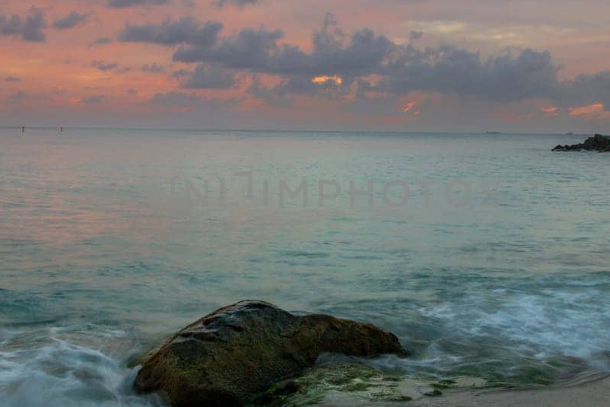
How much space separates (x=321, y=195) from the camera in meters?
28.8

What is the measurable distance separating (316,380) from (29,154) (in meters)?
59.8

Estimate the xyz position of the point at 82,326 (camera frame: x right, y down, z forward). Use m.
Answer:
(-3.06, 1.70, 9.38)

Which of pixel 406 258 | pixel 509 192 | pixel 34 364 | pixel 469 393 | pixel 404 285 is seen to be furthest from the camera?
pixel 509 192

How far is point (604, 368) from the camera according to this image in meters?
7.50

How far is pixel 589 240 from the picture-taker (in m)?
16.8

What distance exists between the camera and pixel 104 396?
6682 mm

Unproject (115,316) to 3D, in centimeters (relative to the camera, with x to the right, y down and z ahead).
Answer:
(-279, 166, 1001)

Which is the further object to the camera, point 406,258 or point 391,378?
point 406,258

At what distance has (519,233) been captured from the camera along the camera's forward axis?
705 inches

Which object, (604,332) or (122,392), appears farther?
(604,332)

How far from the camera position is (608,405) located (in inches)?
238

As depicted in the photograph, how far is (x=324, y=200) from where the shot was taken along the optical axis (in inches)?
1045

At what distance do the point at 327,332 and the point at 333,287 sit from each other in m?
4.30

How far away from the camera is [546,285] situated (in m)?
11.9

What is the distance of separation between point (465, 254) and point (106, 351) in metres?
9.05

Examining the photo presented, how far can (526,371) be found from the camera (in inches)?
291

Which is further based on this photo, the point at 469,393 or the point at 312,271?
the point at 312,271

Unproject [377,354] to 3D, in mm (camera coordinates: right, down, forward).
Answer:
(866, 1791, 7942)

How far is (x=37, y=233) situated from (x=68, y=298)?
22.7 ft

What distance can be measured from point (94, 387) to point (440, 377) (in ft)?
11.8

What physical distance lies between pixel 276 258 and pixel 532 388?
8.51 metres

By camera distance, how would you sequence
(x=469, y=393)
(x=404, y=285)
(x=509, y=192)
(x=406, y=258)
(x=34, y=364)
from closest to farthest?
(x=469, y=393) < (x=34, y=364) < (x=404, y=285) < (x=406, y=258) < (x=509, y=192)
